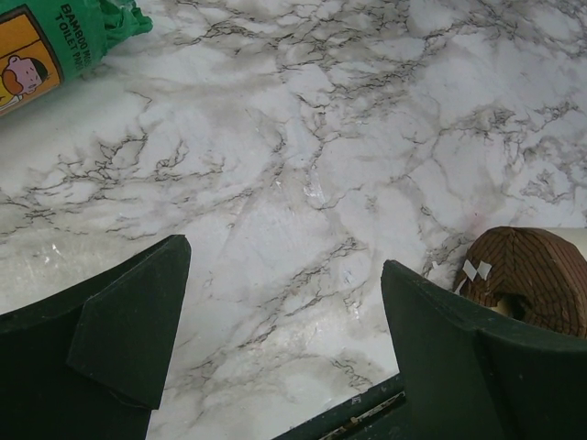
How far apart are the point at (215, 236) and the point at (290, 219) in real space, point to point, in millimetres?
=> Around 60 mm.
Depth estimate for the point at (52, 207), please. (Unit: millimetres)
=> Roughly 216 mm from the viewpoint.
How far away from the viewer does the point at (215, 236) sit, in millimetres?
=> 253 mm, roughly.
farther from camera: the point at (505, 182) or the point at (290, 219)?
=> The point at (505, 182), I'd say.
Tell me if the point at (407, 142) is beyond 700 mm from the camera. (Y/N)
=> N
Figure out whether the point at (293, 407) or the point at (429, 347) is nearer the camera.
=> The point at (429, 347), I think.
